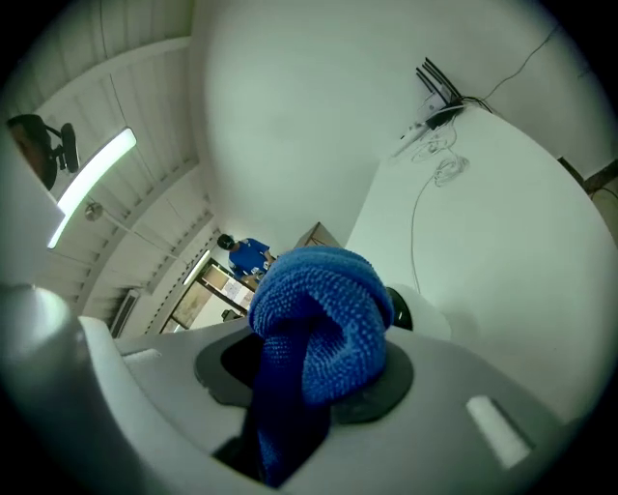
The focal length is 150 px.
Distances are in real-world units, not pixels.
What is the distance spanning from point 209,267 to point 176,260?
4.616ft

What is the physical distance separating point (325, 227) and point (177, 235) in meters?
2.995

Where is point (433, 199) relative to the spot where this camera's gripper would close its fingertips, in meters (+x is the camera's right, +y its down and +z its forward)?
(0.289, -0.150, 0.156)

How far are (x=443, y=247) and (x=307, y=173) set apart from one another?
1.137 m

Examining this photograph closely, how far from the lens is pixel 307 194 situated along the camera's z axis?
4.373 ft

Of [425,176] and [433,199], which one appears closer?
[433,199]

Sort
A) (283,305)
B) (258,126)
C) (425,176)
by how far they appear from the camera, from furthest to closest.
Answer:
(258,126) > (425,176) > (283,305)

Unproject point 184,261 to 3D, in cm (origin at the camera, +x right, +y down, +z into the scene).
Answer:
(-319.5, 48.7, 311.9)

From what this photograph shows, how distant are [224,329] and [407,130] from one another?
1005mm

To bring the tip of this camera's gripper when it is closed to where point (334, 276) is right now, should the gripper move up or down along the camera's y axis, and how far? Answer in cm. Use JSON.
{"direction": "up", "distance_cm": 3.8}

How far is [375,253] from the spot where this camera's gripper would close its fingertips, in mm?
309

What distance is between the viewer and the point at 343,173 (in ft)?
3.276

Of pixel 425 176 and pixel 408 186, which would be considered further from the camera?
pixel 408 186

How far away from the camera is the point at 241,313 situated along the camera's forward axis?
4.032 m

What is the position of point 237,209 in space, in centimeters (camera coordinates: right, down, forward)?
(-117.6, -55.6, 225.3)

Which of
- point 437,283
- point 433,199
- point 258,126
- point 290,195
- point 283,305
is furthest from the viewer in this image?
point 290,195

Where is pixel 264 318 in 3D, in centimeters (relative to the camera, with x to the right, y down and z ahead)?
(-2.1, 3.6, 6.4)

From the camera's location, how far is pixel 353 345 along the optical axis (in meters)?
0.050

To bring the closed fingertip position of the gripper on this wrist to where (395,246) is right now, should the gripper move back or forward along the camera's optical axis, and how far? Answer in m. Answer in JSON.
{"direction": "forward", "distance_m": 0.197}

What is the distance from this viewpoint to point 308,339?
6.5cm

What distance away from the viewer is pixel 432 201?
26.2 cm

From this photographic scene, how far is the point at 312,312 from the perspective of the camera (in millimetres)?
63

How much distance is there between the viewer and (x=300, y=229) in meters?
1.847

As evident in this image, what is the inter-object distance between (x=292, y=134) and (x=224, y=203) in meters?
1.952

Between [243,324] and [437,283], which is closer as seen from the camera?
[243,324]

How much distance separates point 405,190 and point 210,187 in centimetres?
268.9

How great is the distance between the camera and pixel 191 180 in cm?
192.5
